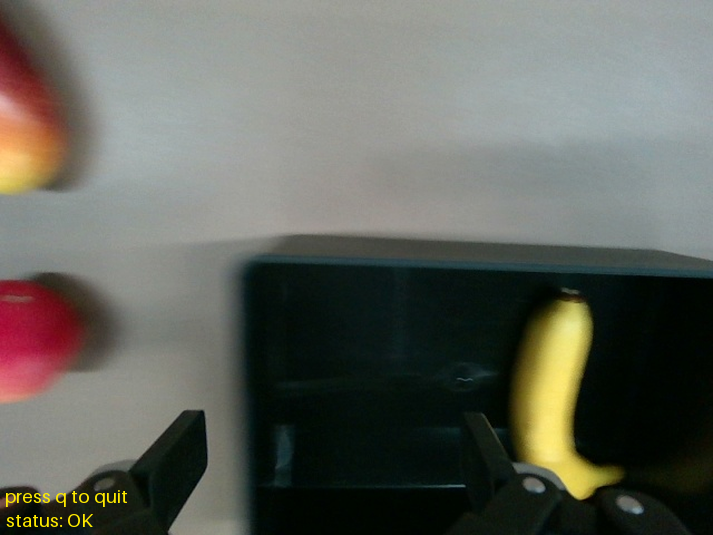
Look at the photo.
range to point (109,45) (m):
0.272
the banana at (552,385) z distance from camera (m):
0.313
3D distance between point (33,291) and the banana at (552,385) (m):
0.363
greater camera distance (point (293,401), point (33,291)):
point (293,401)
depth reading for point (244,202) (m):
0.305
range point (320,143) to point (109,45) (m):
0.145
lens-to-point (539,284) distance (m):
0.334
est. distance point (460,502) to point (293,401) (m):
0.172
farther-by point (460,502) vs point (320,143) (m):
0.076
